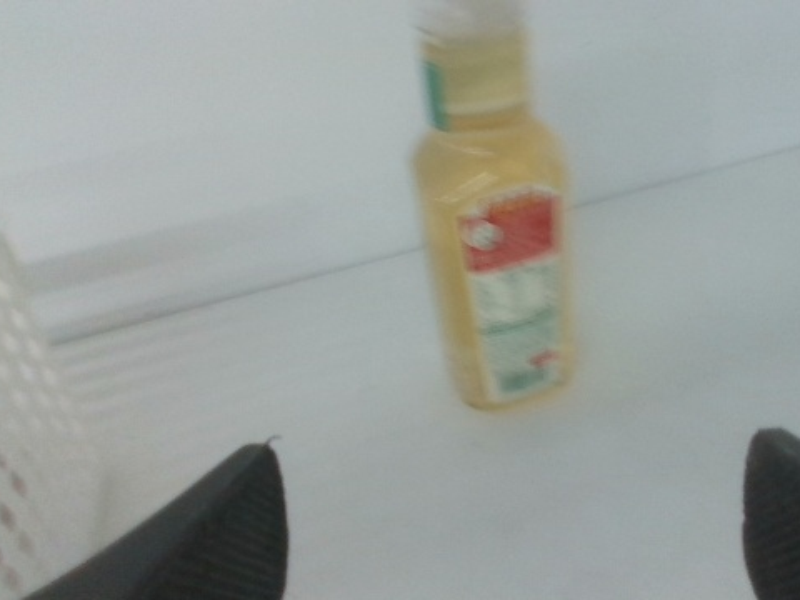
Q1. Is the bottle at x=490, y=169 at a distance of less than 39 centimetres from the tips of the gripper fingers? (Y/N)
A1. Y.

